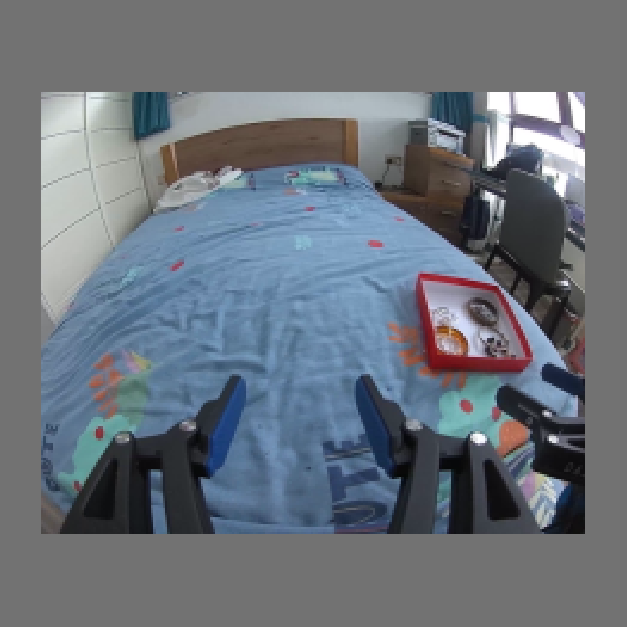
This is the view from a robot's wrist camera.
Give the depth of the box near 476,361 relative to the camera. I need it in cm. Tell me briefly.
Maybe 28.3 cm.
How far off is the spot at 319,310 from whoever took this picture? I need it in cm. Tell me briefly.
Around 39.6 cm.
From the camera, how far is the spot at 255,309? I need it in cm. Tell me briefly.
40.9 cm.
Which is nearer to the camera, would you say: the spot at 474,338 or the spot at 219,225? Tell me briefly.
The spot at 474,338 is nearer the lens.
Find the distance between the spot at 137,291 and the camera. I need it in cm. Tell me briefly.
Depth: 46.1 cm.
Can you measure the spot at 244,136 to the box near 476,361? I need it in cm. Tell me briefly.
It's about 190.9 cm.
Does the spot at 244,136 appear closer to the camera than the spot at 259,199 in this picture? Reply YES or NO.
NO
